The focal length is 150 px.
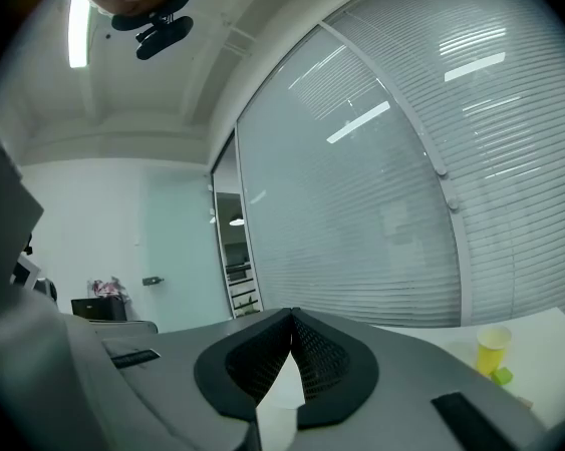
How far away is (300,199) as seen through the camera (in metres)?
0.719

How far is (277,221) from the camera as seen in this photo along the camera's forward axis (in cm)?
85.8

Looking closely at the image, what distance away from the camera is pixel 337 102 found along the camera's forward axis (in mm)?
534

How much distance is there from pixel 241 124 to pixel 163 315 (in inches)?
83.71

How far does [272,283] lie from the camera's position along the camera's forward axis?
0.919 meters

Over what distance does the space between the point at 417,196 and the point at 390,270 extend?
25.0cm

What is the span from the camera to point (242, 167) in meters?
1.199

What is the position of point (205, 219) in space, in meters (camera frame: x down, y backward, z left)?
(-0.077, -1.891, 1.017)

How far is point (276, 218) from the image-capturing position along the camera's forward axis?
2.842 feet

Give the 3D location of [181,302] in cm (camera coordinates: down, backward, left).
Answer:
(86.0, -144.8, 117.1)

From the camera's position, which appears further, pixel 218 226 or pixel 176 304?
pixel 218 226

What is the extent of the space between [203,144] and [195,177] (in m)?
0.722

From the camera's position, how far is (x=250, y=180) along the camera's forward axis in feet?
3.590

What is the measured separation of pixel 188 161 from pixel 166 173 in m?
0.405

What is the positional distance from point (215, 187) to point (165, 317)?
177.1cm

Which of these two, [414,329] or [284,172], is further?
[284,172]

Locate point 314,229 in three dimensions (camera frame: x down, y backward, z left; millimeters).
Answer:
(15, -660, -143)

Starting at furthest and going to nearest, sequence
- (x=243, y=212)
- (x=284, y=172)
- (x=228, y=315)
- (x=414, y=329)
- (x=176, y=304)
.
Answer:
(x=228, y=315) > (x=176, y=304) > (x=243, y=212) > (x=284, y=172) > (x=414, y=329)

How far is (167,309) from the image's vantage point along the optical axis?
4.370 feet

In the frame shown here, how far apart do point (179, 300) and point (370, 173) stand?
6.738 ft

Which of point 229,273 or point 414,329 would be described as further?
point 229,273

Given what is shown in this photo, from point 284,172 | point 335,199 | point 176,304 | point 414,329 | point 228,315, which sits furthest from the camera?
point 228,315

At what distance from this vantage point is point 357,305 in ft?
1.640
